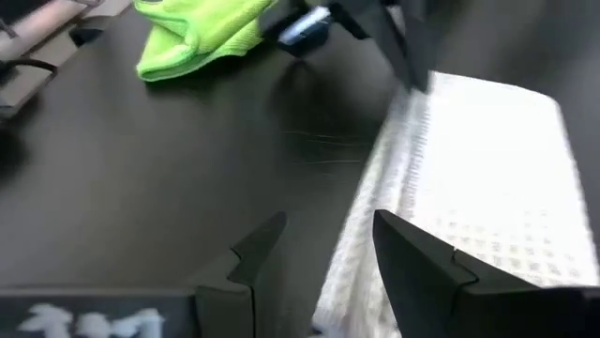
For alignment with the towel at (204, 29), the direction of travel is left.
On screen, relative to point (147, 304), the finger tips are higher.
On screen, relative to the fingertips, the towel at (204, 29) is higher.
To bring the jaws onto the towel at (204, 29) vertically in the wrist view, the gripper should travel 3.0 inches up.
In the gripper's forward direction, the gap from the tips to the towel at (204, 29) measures 6.7 inches.
